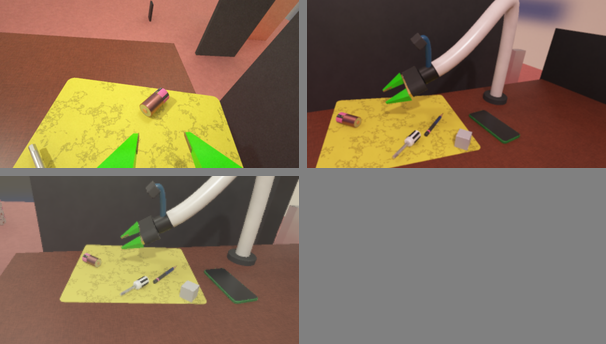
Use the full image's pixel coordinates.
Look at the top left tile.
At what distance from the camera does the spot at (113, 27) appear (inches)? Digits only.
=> 85.9
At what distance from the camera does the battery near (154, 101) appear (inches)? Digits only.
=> 8.8
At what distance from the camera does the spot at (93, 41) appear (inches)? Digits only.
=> 13.9
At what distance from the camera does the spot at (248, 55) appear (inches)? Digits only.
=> 86.3
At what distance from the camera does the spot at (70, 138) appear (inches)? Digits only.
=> 7.6
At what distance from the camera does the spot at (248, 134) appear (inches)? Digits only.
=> 21.5
